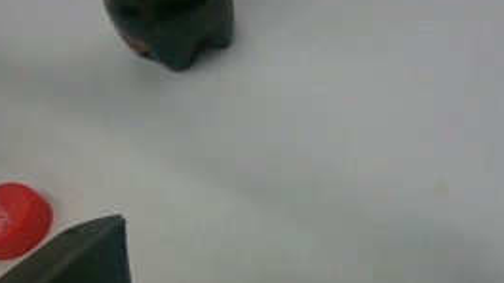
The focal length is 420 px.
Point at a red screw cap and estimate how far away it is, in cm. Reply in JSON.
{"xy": [8, 217], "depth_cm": 15.8}
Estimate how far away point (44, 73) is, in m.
0.231
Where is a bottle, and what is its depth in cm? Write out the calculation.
Pixel: (170, 10)
Opposite edges: (115, 23), (232, 23)
Size in pixels = 232 − 115 = 117 px
Real size ≈ 5.6 cm
Depth = focal length × real size / size in pixels = 420 × 5.6 / 117 = 20.1 cm
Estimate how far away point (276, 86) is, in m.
0.206
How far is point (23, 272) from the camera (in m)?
0.068
